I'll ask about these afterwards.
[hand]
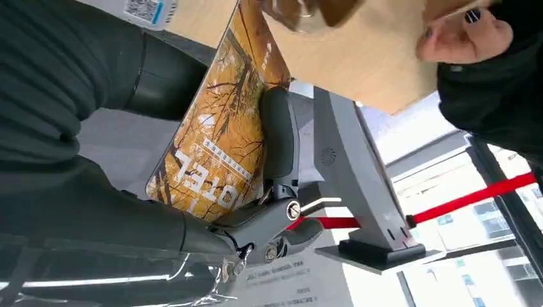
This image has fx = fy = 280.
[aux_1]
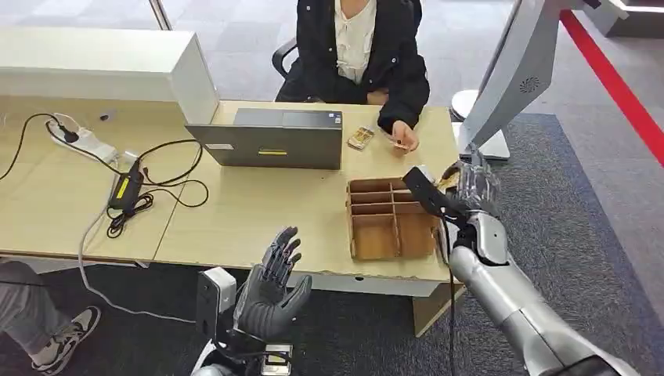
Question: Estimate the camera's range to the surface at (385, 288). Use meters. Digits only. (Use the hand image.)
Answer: 3.25

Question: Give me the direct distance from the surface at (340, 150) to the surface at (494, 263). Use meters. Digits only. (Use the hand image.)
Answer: 2.76

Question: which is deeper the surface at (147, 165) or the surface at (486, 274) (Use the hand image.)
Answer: surface at (486, 274)

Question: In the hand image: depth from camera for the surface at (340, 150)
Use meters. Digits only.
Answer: 1.28

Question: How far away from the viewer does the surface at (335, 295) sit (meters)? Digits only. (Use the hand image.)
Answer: 2.98

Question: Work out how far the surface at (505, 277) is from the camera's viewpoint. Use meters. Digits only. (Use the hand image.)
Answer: 2.75

